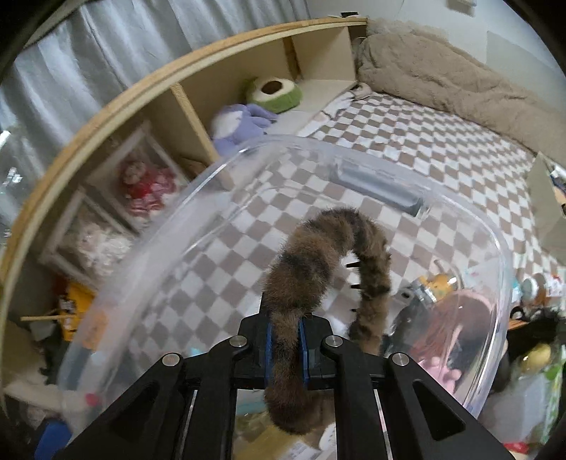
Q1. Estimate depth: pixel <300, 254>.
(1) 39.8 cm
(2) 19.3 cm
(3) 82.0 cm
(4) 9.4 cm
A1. 4

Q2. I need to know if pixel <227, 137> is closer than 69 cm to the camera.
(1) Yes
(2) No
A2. 1

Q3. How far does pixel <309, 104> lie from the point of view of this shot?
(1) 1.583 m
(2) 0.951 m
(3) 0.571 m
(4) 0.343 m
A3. 3

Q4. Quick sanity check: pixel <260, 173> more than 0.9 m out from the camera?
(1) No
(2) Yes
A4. 1

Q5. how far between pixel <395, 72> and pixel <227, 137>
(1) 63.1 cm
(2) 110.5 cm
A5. 1

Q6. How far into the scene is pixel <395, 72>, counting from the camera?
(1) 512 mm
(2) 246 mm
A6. 1

